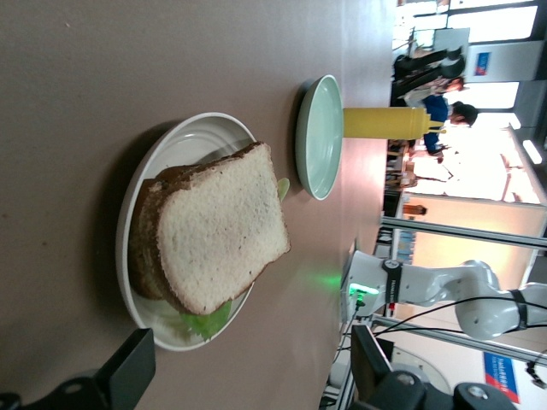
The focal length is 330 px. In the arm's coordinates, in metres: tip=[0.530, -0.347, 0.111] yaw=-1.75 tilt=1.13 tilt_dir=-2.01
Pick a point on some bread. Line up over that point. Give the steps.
Bread: at (208, 226)
Spot straight below the gripper: (116, 289)
Error right in the image ~ 0.064 m
Error up in the image ~ 0.022 m
Image right, in the arm's axes = (cos(yaw), sin(yaw)) = (cos(-1.75), sin(-1.75)) = (-0.178, -0.984)
Image up, in the arm's axes = (-sin(yaw), cos(yaw)) = (0.984, -0.178)
Move = error right * image right + error up * image up = 0.064 * (-0.178, -0.984) + 0.022 * (0.984, -0.178) = (0.010, -0.067) m
Goal = tip + move = (0.530, -0.347) + (0.010, -0.067) = (0.540, -0.414) m
Length of the move = sqrt(0.010**2 + (-0.067)**2) = 0.068 m
Lined up already (within 0.02 m)? 0.068 >= 0.02, so no
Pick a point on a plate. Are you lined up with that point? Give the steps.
Plate: at (208, 137)
Spot straight below the gripper: (116, 289)
Error right in the image ~ 0.120 m
Error up in the image ~ 0.080 m
Image right, in the arm's axes = (cos(yaw), sin(yaw)) = (cos(-1.75), sin(-1.75)) = (-0.178, -0.984)
Image up, in the arm's axes = (-sin(yaw), cos(yaw)) = (0.984, -0.178)
Move = error right * image right + error up * image up = 0.120 * (-0.178, -0.984) + 0.080 * (0.984, -0.178) = (0.057, -0.132) m
Goal = tip + move = (0.530, -0.347) + (0.057, -0.132) = (0.587, -0.479) m
Length of the move = sqrt(0.057**2 + (-0.132)**2) = 0.144 m
Lined up (within 0.02 m)? 0.144 >= 0.02, so no
